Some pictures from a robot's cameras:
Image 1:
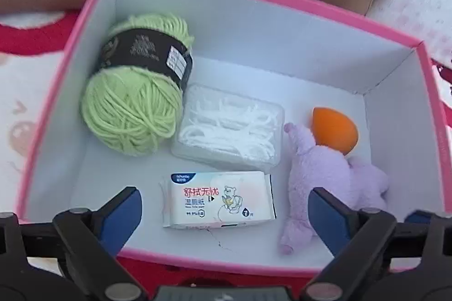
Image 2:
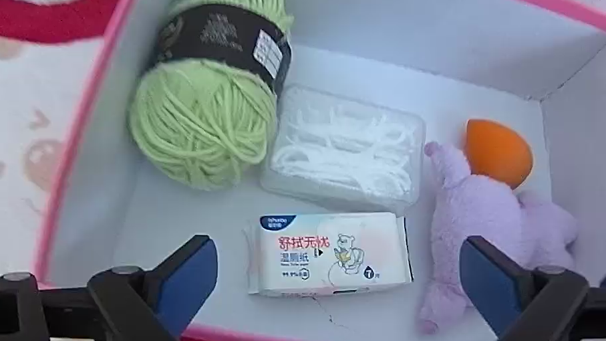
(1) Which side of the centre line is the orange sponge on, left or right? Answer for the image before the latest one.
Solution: right
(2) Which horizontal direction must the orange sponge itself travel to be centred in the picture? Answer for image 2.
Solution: left
